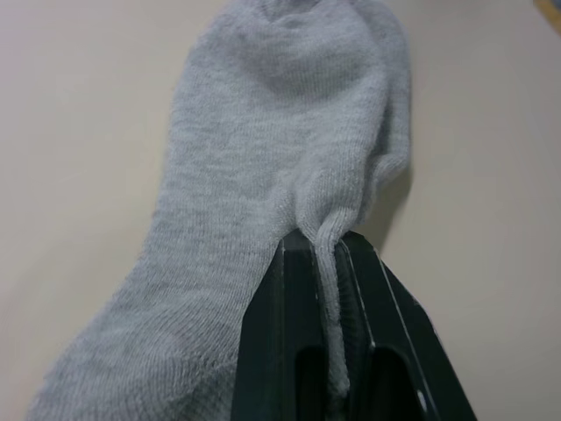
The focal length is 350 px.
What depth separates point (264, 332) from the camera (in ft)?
0.201

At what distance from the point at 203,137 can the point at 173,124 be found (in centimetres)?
1.5

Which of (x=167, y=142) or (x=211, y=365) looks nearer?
(x=211, y=365)

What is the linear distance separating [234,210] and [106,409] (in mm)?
61

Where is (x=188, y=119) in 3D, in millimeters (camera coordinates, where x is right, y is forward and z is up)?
(-34, 129, 33)

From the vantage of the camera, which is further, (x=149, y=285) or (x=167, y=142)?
(x=167, y=142)

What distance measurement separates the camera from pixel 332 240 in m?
0.079

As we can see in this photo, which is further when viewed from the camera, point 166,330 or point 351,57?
point 351,57

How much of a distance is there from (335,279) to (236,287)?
0.030 meters

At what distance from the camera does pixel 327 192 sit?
9.0cm

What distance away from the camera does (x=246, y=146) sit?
0.401ft

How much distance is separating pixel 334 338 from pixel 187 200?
0.217ft

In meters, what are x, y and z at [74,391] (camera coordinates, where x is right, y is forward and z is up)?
(-0.041, 0.068, -0.037)

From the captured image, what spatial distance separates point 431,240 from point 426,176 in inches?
0.86

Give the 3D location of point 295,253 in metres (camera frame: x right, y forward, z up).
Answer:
(0.003, 0.074, -0.010)

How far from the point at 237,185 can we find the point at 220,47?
65 millimetres

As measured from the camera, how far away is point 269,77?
0.131m

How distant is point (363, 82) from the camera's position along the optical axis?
11.9 centimetres

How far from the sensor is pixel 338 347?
64 millimetres

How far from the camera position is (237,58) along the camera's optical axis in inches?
5.39

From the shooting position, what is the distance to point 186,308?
0.085m
